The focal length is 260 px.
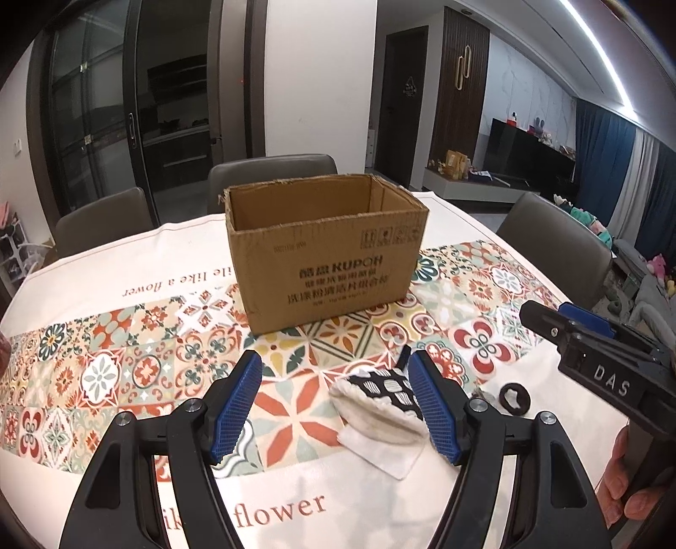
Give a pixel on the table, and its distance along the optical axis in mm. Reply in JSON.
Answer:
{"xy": [126, 262], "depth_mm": 439}

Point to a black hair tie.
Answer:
(515,398)

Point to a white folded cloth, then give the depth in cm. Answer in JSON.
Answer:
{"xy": [380, 452], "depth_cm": 21.9}

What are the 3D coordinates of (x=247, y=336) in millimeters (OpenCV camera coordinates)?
(-115, 65, 326)

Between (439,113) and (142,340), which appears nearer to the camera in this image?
(142,340)

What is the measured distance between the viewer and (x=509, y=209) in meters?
2.689

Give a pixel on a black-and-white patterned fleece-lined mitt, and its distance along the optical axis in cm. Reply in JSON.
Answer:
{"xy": [380, 397], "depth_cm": 22.6}

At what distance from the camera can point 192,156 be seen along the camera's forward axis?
2568 mm

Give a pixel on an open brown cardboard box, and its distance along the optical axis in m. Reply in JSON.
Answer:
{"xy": [325, 249], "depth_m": 0.273}

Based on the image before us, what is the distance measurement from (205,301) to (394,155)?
128.45 inches

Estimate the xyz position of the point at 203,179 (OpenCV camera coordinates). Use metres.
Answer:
(-1.671, -1.372, 2.803)

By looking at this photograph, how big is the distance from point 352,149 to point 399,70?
224.5 centimetres

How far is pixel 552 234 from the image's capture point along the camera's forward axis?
52.7 cm

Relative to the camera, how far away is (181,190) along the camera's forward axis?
274.9 cm

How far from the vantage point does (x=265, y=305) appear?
0.963 feet

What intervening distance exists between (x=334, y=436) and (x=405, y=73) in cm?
351.1

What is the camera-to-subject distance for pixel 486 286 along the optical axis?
428mm

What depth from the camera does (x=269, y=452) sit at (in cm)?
21.5

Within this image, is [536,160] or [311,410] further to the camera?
[536,160]

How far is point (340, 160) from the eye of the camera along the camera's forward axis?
54.85 inches

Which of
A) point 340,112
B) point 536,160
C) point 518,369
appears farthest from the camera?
point 536,160

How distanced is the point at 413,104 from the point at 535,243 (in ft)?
8.837
